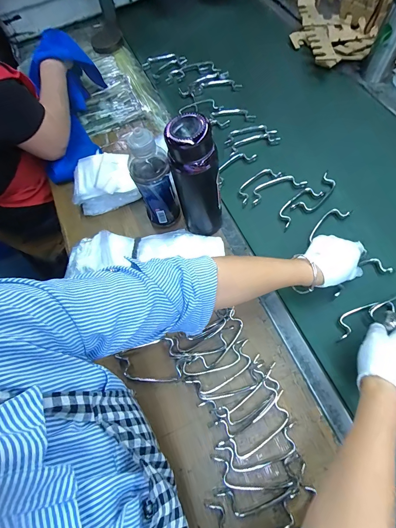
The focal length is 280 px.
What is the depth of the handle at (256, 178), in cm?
62.8
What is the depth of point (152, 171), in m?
0.484
